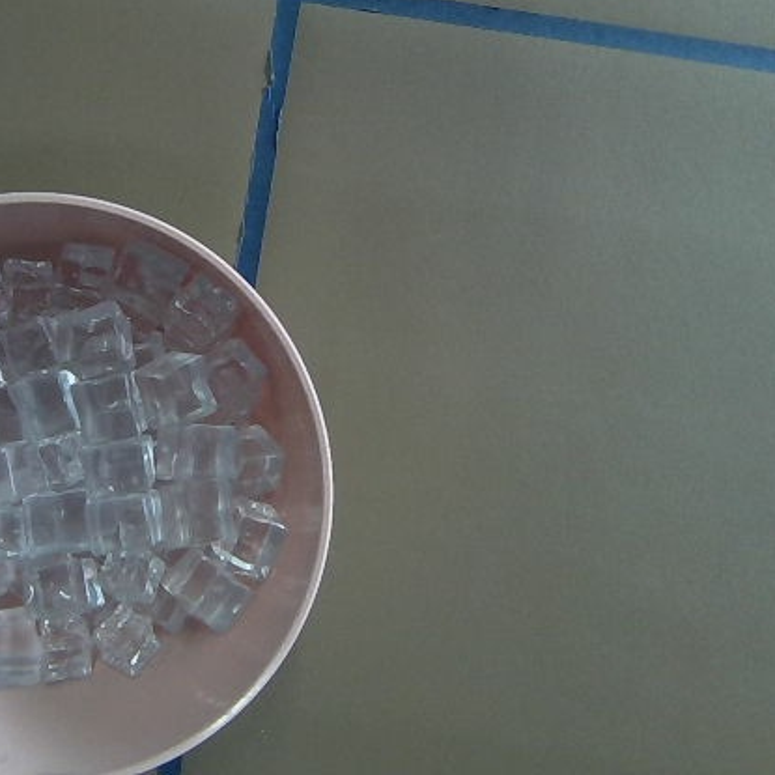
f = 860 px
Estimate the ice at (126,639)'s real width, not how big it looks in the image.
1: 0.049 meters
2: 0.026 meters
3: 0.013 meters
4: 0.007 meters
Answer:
2
